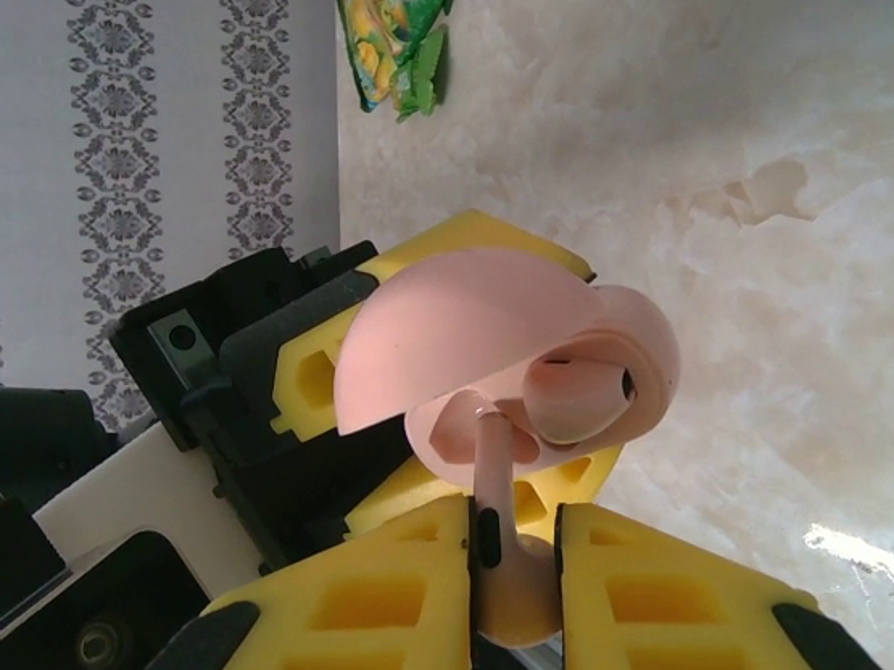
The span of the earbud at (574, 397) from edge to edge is 1.6 centimetres.
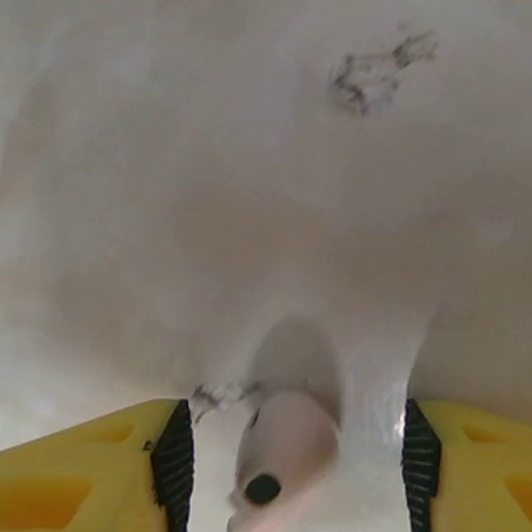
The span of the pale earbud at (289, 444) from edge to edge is 1.1 centimetres.
